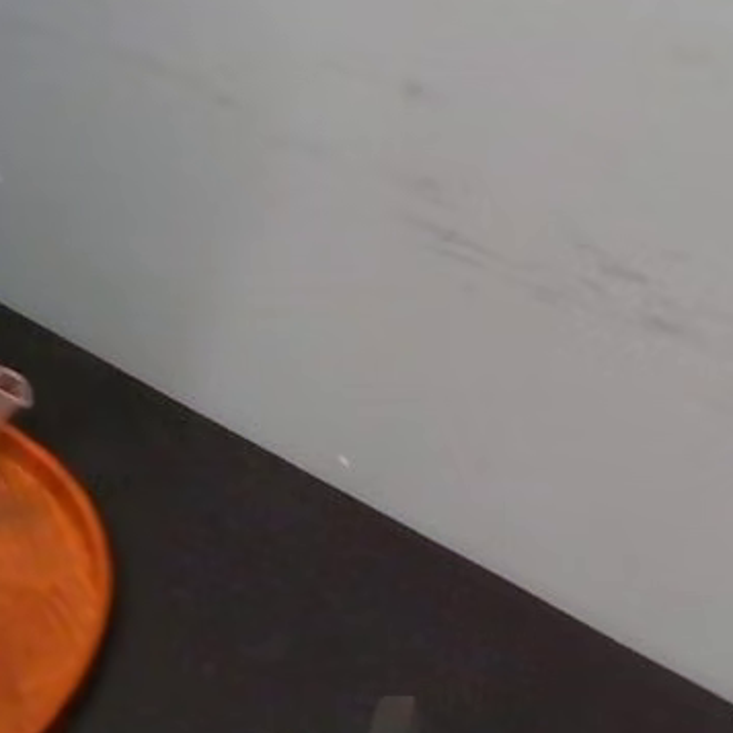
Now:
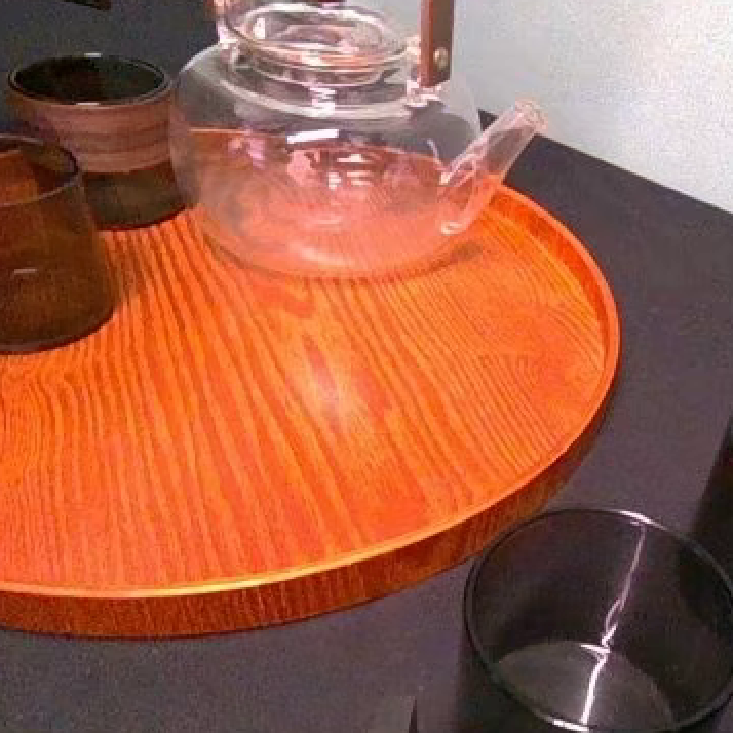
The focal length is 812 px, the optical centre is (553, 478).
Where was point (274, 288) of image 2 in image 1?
out of view
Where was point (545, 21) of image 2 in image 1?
[121, 258]
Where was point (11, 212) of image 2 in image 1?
out of view
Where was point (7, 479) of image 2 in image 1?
out of view
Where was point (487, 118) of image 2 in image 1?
[55, 341]
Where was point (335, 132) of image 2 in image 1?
out of view
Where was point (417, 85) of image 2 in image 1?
out of view
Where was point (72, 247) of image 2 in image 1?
out of view
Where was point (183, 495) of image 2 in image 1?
out of view
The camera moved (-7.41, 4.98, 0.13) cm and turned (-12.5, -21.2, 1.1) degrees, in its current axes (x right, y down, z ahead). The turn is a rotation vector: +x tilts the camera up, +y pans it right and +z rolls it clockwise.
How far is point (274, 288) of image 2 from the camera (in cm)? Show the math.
Same point in image 1: out of view, so can't triangulate
Depth ≈ 36.1 cm
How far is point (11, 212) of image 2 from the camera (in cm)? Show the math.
Same point in image 1: out of view, so can't triangulate
Depth ≈ 27.3 cm
